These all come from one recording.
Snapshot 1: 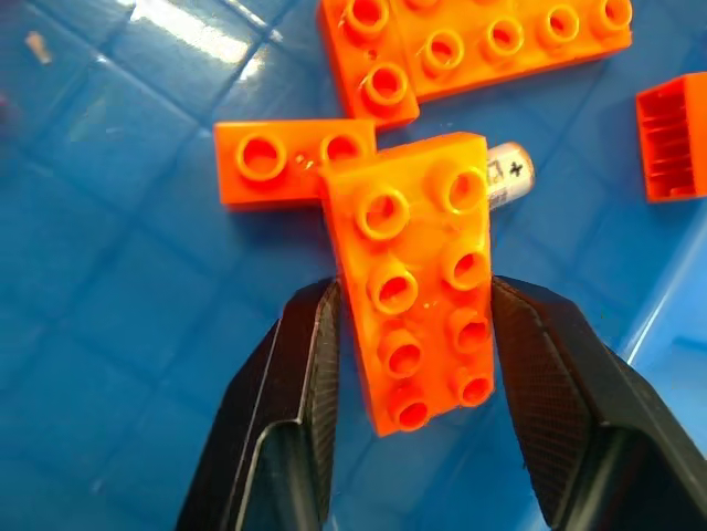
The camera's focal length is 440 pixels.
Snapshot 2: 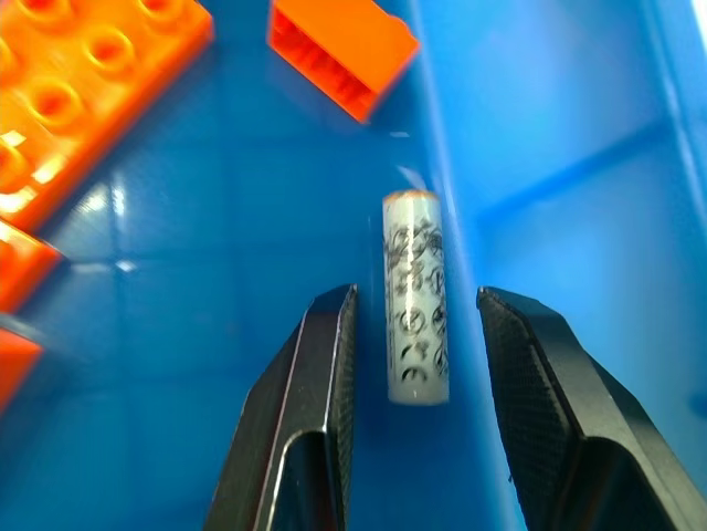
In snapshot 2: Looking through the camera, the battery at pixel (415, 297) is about 4 in away.
